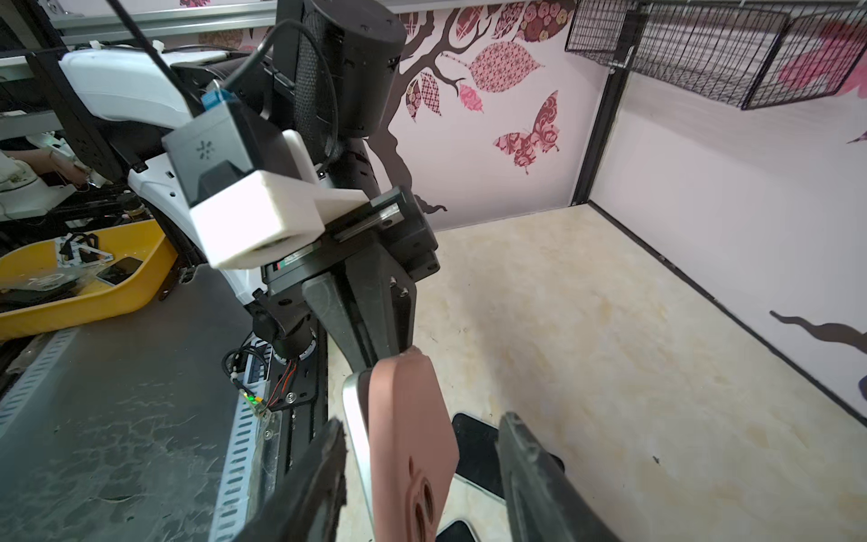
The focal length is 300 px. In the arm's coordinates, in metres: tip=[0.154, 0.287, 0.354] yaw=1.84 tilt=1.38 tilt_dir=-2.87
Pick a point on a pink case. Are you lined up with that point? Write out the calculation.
Pink case: at (413, 445)
Spot straight below the gripper: (420, 487)
Error right in the picture ≈ -0.003 m
Error up in the picture ≈ 0.013 m
Picture right, in the arm's axes = (cos(yaw), sin(yaw)) = (cos(1.84), sin(1.84)) = (-0.266, 0.964)
Picture up, in the arm's axes = (-sin(yaw), cos(yaw)) = (-0.964, -0.266)
Move = error right × picture right + error up × picture up = -0.003 × (-0.266, 0.964) + 0.013 × (-0.964, -0.266) = (-0.012, -0.006) m
Goal = tip + move = (0.154, 0.287) + (-0.012, -0.006) = (0.142, 0.281) m
Length of the move = √((-0.012)² + (-0.006)²) = 0.013 m
Lined up (within 0.02 m)? 0.013 < 0.02, so yes
